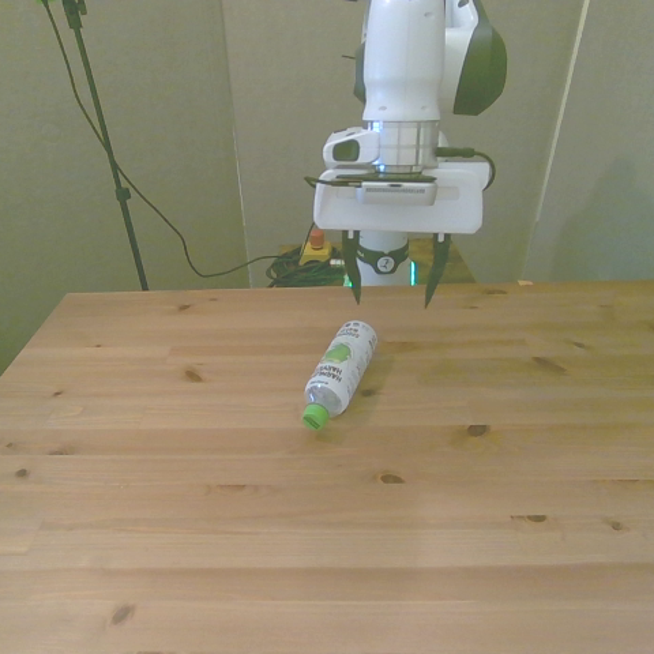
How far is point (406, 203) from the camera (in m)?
0.607
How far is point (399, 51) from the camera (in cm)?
52.6
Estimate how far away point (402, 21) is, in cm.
51.7
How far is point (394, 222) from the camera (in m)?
0.618
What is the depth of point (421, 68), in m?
0.533
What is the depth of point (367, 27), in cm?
54.5
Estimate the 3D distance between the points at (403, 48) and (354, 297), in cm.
28.2
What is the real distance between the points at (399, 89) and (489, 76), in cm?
13.1
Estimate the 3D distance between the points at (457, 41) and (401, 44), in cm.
11.4
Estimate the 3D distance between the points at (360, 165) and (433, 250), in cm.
13.1
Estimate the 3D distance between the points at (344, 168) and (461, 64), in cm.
17.6
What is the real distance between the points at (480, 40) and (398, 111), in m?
0.147
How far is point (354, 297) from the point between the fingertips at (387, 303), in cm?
4.3
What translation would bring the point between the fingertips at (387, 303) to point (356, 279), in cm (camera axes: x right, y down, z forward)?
-4.1, -2.8, -1.4
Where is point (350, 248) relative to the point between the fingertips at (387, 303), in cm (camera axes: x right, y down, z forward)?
-4.9, -6.5, -2.8
